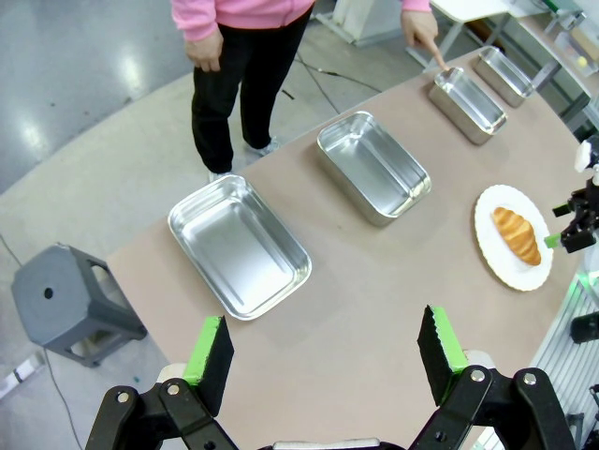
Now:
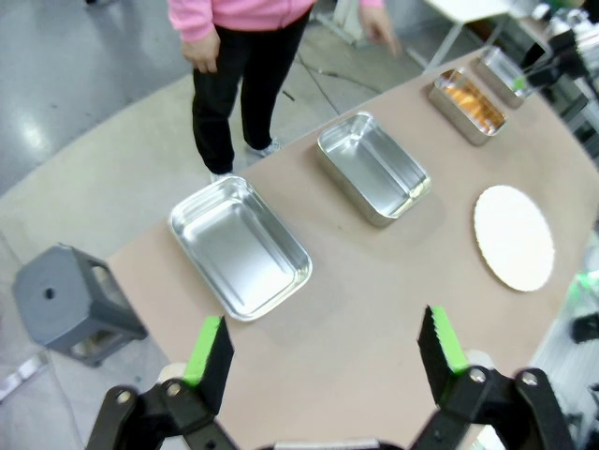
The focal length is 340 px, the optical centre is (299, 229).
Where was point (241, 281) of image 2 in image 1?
[240, 281]
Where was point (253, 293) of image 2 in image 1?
[252, 293]
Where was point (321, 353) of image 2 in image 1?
[321, 353]
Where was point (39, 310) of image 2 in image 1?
[38, 310]
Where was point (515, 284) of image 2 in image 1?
[515, 284]
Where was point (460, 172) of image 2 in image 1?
[461, 171]
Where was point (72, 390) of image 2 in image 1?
[71, 390]
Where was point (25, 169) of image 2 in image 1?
[24, 168]
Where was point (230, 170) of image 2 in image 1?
[229, 169]
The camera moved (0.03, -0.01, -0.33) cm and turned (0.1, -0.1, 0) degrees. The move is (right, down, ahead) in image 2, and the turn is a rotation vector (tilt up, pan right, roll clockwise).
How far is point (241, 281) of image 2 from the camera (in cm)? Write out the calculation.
In image 1: (240, 281)
Lens distortion: small
With the camera's turn undone = (240, 281) rotated by (-0.1, 0.1, 0) degrees = (241, 282)
Parallax in y = 282 - 281 = 1 px, too small to triangulate
Estimated depth ≈ 47.0 cm
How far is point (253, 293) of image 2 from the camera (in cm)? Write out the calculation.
In image 1: (252, 293)
Lens distortion: small
With the camera's turn undone = (252, 293) rotated by (-0.1, 0.1, 0) degrees = (253, 294)
Parallax in y = 294 - 293 = 1 px, too small to triangulate
Estimated depth ≈ 46.7 cm
